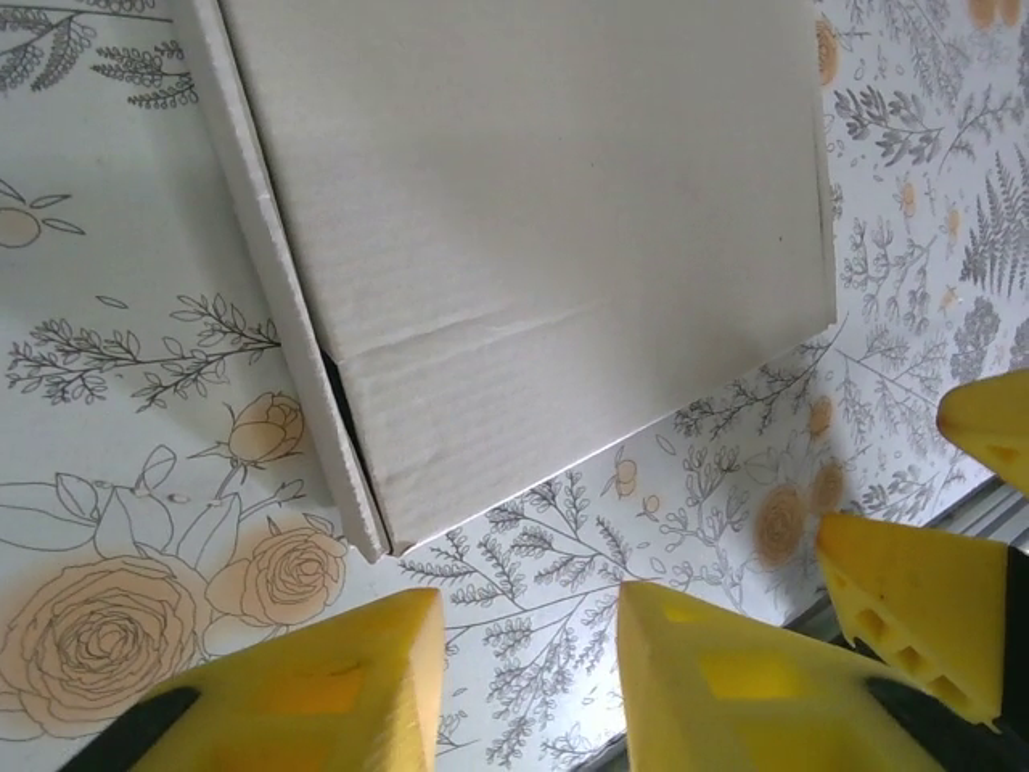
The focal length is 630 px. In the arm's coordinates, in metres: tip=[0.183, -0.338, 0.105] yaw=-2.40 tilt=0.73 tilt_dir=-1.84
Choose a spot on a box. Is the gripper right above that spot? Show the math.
Box: pixel (534, 221)
Where the gripper would land: (375, 524)
Offset right in the picture ≈ 0.044 m
Offset up in the picture ≈ 0.069 m
Picture right, in the arm's axes = (cos(yaw), sin(yaw)) = (cos(-2.40), sin(-2.40)) = (-0.737, -0.675)
Picture up, in the arm's axes = (-sin(yaw), cos(yaw)) = (0.675, -0.737)
Move = offset right * picture right + offset up * picture up = 0.044 * (-0.737, -0.675) + 0.069 * (0.675, -0.737) = (0.014, -0.081) m
Goal = tip + move = (0.183, -0.338) + (0.014, -0.081) = (0.197, -0.419) m
Length of the move = sqrt(0.014^2 + (-0.081)^2) = 0.082 m
Lined up (within 0.02 m)? 0.082 >= 0.02, so no
